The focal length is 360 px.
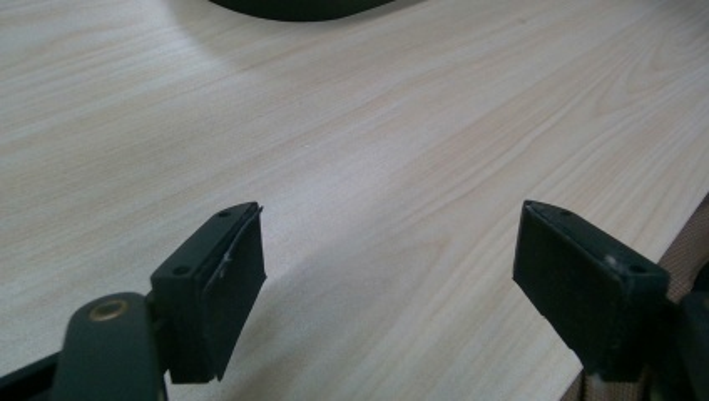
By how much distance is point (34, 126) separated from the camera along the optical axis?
0.457 feet

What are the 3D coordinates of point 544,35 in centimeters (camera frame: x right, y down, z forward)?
(12.9, -11.0, 24.1)

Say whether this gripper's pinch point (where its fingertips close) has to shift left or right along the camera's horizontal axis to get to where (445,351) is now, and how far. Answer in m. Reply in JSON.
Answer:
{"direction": "right", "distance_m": 0.023}

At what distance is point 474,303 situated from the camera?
14.3cm

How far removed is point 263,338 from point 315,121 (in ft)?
0.316

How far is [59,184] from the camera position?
0.430 ft

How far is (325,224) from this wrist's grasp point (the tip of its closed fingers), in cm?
4.0

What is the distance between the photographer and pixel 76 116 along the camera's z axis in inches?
5.71

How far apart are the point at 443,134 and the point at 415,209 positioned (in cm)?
4.8

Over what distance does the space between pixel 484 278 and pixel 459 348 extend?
0.102 feet

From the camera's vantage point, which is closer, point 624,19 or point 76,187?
point 76,187

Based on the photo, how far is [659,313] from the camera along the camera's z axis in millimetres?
64

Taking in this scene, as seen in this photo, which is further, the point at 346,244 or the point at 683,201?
the point at 683,201

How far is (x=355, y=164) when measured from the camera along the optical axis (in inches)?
6.36

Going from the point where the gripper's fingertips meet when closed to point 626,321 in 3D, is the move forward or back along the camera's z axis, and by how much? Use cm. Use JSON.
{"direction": "back", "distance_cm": 4.8}

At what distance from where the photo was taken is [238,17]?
0.622ft

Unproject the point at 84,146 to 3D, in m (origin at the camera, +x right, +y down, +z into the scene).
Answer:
(-0.105, -0.021, 0.140)

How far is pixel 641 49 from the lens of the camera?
0.853ft

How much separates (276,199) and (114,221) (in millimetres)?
58

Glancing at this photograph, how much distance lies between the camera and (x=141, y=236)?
0.129 metres

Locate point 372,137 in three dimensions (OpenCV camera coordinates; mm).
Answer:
(9, -29, 171)

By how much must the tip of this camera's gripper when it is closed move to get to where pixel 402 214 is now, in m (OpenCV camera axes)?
(0.010, 0.000, 0.042)

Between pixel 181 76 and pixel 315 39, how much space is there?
72 mm

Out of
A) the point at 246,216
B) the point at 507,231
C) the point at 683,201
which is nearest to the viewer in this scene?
the point at 246,216

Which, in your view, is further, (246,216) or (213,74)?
(213,74)

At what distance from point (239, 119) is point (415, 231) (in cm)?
9.1

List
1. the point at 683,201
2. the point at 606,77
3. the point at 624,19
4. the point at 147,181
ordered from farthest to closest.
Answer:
the point at 624,19 → the point at 606,77 → the point at 683,201 → the point at 147,181
